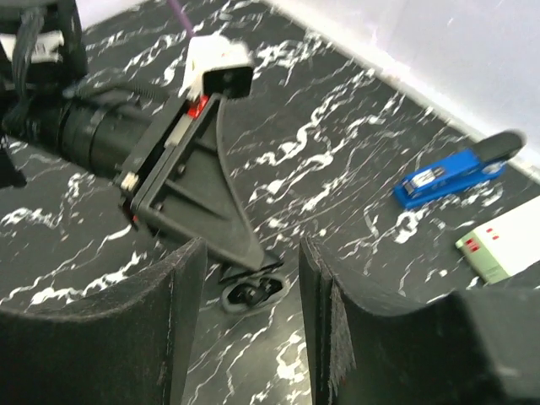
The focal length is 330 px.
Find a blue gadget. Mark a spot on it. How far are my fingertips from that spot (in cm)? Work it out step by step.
Where the fingertips would meet: pixel (252, 243), depth ≈ 14.9 cm
Blue gadget: pixel (478, 164), depth ≈ 36.9 cm
Ahead = object depth - fingertip depth = 36.9 - 14.9 = 22.0 cm
Right of the fingertips ≈ 24.2 cm
Down from the fingertips ≈ -6.3 cm
Distance = √(ahead² + right² + down²) = √(22.0² + 24.2² + (-6.3)²) = 33.3 cm
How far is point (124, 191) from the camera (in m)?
0.190
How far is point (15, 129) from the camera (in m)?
0.219
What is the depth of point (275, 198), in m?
0.394
